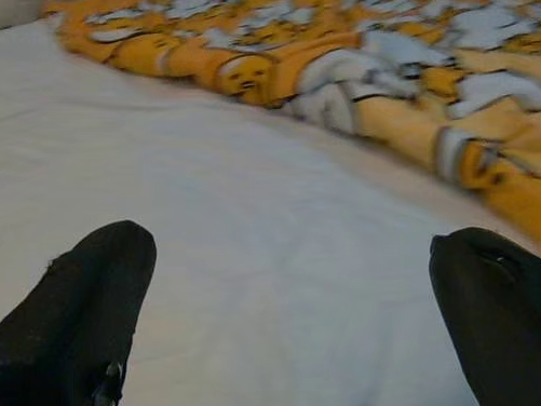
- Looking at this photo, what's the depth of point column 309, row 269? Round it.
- 0.36 meters
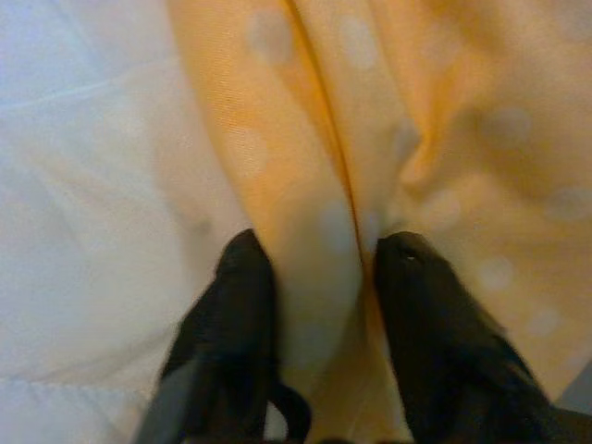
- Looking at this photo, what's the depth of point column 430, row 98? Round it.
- 0.09 meters
